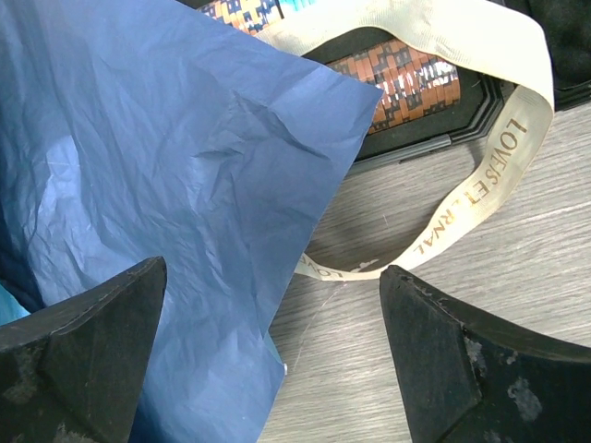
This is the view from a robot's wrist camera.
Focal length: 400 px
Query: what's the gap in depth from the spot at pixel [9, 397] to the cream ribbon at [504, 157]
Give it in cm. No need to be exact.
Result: 15 cm
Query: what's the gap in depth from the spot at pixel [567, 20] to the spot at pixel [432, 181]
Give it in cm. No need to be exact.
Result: 7 cm
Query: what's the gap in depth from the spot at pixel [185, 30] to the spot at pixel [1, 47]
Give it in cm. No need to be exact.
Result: 12 cm
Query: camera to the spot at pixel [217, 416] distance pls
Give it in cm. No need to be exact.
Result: 26 cm
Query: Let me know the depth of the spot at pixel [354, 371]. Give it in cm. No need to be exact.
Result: 27 cm
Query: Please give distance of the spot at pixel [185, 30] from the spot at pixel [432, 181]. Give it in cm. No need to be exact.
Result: 16 cm
